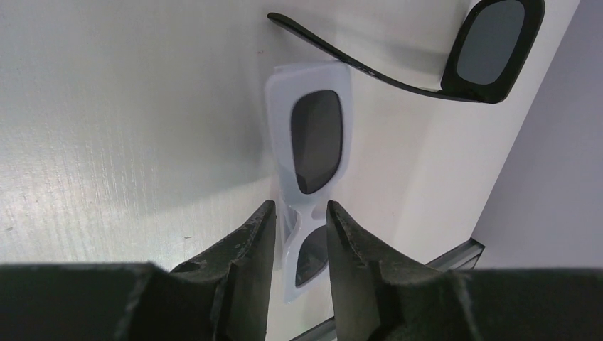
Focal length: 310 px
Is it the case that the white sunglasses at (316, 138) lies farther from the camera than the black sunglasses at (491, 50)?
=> no
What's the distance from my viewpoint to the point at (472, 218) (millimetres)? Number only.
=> 387
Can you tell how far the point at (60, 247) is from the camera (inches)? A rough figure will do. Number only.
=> 5
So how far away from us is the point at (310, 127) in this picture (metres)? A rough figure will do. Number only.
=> 0.14
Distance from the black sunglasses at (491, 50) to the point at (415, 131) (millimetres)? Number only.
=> 68
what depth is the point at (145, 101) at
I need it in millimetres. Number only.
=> 115
